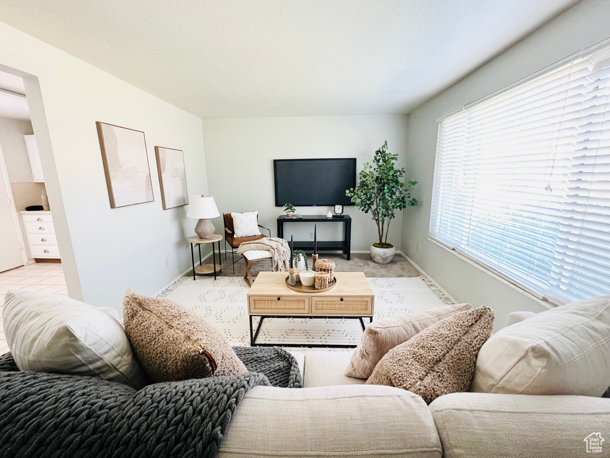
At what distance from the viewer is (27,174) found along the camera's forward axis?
383 centimetres

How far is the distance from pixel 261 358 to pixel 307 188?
3288 millimetres

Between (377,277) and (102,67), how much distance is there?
145 inches

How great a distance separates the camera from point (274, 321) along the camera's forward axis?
2.38m

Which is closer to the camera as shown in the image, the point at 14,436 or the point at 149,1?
the point at 14,436

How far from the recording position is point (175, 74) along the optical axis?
2258mm

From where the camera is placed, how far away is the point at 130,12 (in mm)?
1398

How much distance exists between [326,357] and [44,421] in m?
1.07

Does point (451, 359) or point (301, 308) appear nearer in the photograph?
point (451, 359)

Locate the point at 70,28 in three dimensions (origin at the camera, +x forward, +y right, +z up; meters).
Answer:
(1.55, -1.50, 1.29)

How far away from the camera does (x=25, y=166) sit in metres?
3.81

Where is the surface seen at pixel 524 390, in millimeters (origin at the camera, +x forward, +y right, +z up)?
(595, 542, -399)

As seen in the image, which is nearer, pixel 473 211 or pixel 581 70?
pixel 581 70

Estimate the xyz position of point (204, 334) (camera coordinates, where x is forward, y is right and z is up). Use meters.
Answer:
(0.79, -0.33, -0.34)

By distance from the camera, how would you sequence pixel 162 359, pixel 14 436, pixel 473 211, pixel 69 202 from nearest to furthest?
pixel 14 436, pixel 162 359, pixel 69 202, pixel 473 211

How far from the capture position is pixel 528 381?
0.59m

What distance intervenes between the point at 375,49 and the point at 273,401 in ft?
7.45

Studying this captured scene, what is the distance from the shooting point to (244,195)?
4320 mm

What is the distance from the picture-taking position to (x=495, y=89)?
2.02 metres

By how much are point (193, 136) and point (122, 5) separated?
262 centimetres

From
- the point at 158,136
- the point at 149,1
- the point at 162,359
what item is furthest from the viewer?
the point at 158,136

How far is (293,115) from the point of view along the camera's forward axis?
3.96 meters

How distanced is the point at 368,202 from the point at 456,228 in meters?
1.34
